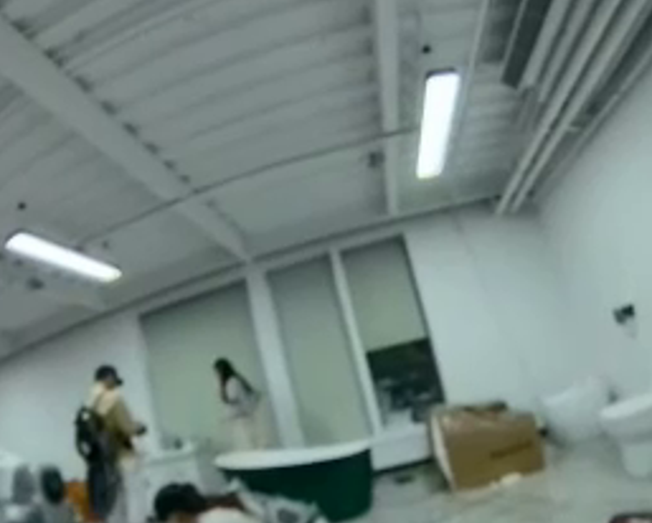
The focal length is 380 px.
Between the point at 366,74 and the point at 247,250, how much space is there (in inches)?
96.42

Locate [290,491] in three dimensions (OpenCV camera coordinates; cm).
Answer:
(-30.0, 169.0, 249.7)

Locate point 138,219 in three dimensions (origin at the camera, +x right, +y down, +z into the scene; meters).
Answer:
(-1.540, -0.398, 3.132)

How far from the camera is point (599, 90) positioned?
8.223 feet

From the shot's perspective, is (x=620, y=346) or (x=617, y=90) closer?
(x=617, y=90)

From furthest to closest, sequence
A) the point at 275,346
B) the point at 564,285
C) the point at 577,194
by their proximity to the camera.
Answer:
the point at 275,346
the point at 564,285
the point at 577,194

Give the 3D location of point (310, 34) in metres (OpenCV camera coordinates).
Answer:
(-0.104, -1.349, 2.256)

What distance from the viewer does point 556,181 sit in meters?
3.525

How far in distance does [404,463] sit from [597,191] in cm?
324.4

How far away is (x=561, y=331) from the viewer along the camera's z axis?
366.7 cm

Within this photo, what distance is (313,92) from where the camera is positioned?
271.1cm

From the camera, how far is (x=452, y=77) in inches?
89.47

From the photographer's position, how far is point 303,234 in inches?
173.89

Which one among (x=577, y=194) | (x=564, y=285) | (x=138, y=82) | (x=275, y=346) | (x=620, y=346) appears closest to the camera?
(x=138, y=82)

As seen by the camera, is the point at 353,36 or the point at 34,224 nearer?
the point at 353,36

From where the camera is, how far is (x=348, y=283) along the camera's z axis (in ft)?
14.804

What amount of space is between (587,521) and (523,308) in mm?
2753

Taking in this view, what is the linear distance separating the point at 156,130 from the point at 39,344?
4.248 m

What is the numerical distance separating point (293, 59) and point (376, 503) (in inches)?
130.07

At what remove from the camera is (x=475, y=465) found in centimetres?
243.1

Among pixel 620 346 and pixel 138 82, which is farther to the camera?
pixel 620 346

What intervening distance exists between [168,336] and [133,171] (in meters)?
2.743

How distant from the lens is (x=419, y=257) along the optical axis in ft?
14.134
